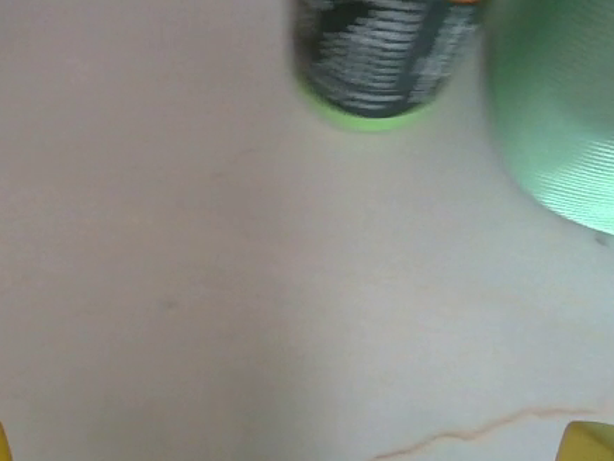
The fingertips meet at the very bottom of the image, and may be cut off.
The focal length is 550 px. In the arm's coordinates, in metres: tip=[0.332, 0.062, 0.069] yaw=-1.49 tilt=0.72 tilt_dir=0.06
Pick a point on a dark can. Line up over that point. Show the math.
Dark can: pixel (384, 21)
Spot straight below the gripper: (278, 431)
Offset right in the picture ≈ 0.022 m
Offset up in the picture ≈ 0.087 m
Picture right, in the arm's axes = (cos(yaw), sin(yaw)) = (cos(-1.49), sin(-1.49)) = (0.081, -0.997)
Picture up, in the arm's axes = (-sin(yaw), cos(yaw)) = (0.997, 0.081)
Move = offset right × picture right + offset up × picture up = 0.022 × (0.081, -0.997) + 0.087 × (0.997, 0.081) = (0.089, -0.015) m
Target = tip + move = (0.332, 0.062) + (0.089, -0.015) = (0.421, 0.047) m
Distance to move = √(0.089² + (-0.015)²) = 0.090 m
Lined up before the move (within 0.02 m)? 0.090 ≥ 0.02, so no
